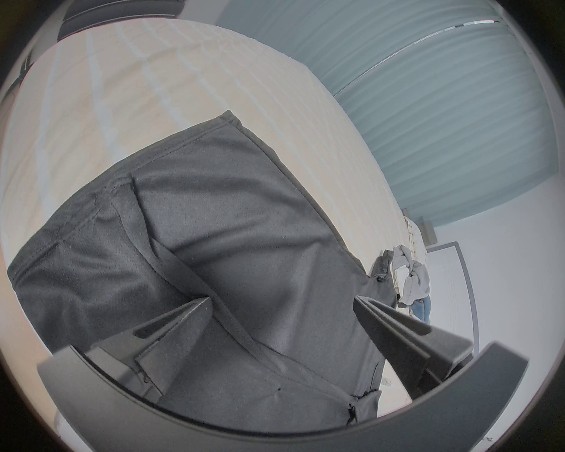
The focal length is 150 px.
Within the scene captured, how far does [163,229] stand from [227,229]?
0.173 ft

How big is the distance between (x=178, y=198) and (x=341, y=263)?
22.8 cm

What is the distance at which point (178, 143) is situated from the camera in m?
0.12

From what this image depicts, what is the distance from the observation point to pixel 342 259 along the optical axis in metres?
0.23

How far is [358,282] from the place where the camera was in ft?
0.81

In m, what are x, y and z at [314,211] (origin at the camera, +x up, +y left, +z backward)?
(0.022, -0.047, -0.217)

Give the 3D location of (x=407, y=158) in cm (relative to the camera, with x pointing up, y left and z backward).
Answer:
(62.6, -114.9, -108.5)

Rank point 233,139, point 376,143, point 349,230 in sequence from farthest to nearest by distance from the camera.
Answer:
point 376,143 → point 349,230 → point 233,139

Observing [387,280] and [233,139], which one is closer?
[233,139]

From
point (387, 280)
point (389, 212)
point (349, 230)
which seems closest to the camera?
point (349, 230)

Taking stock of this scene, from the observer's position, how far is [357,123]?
1101 mm

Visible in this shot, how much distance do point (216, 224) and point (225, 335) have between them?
9.2 cm

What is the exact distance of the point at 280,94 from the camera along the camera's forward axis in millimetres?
301

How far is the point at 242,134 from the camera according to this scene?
17.3 cm

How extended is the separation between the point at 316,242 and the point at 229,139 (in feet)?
0.55

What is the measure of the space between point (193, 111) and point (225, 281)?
0.20 metres

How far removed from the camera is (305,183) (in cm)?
24.1

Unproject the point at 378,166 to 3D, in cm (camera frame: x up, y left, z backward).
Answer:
(42.0, -67.8, -92.4)

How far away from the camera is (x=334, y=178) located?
0.32 metres

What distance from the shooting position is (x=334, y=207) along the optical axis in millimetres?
280

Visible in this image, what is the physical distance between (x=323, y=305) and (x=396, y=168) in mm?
1585

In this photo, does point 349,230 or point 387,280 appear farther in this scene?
point 387,280

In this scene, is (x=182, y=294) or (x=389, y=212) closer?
(x=182, y=294)
